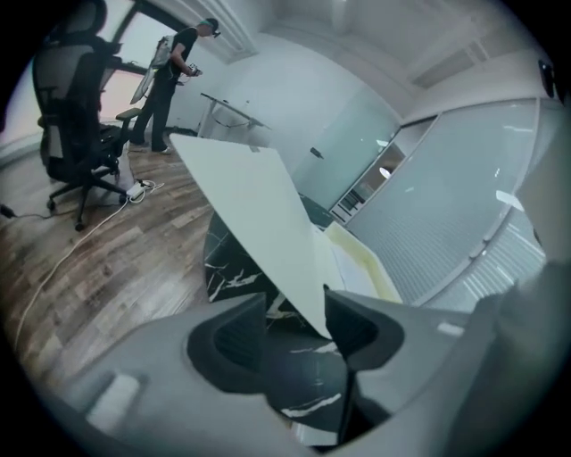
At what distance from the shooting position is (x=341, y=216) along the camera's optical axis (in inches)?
100.28

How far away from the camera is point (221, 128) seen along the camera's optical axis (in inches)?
76.48

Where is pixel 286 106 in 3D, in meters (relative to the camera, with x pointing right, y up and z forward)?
(-0.054, 1.862, 1.670)

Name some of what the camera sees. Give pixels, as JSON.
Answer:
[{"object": "office chair", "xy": [76, 134]}]

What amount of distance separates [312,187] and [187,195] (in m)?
1.699

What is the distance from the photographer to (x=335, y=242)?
430 mm

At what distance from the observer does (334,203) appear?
219.2 cm

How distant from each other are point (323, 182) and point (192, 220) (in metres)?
1.819

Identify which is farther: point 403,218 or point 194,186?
point 194,186

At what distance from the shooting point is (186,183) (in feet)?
3.811

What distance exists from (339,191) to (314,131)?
1.012 metres

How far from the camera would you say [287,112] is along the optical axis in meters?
1.710

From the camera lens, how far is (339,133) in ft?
5.453

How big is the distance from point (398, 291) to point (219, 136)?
308.4cm

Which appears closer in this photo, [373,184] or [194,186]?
[194,186]

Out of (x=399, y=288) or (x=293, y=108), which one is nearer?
(x=399, y=288)

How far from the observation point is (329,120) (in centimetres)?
164.9

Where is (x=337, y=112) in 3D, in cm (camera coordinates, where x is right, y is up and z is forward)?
(69.5, 168.4, 157.2)
